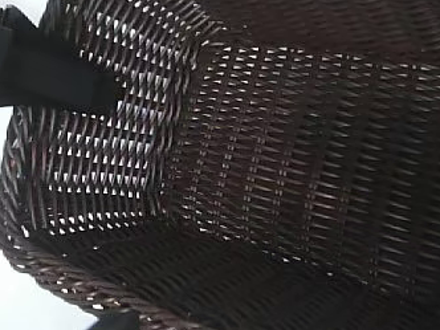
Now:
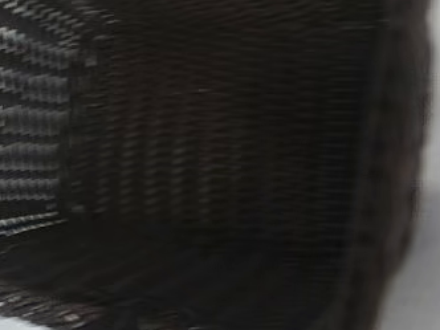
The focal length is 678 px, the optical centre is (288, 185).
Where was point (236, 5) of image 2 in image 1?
[367, 36]
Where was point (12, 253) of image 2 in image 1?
[104, 253]
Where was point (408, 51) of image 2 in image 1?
out of view
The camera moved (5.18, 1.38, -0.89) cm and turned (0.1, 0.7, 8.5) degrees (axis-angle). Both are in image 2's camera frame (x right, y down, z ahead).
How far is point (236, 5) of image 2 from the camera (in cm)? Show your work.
In image 1: (367, 36)
Lens distortion: small
Without the rotation = (367, 36) rotated by (-0.1, -0.7, -8.5) degrees = (336, 28)
Disparity in x = 336 − 236 = 100 px
Pixels from centre = 336 − 288 = 48 px
Depth = (focal length × move right − pixels from centre × move ahead) / disparity = (678 × 5.18 − 48 × (-0.89)) / 100 = (3512.04 − (-42.72)) / 100 = 3554.76 / 100 = 35.5 cm
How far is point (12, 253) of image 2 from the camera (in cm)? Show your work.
In image 1: (104, 253)
Lens distortion: small
Without the rotation = (104, 253) rotated by (-0.1, -0.7, -8.5) degrees = (107, 282)
Disparity in x = 107 − 12 = 95 px
Pixels from centre = 107 − 288 = -181 px
Depth = (focal length × move right − pixels from centre × move ahead) / disparity = (678 × 5.18 − (-181) × (-0.89)) / 95 = (3512.04 − 161.09) / 95 = 3350.95 / 95 = 35.3 cm
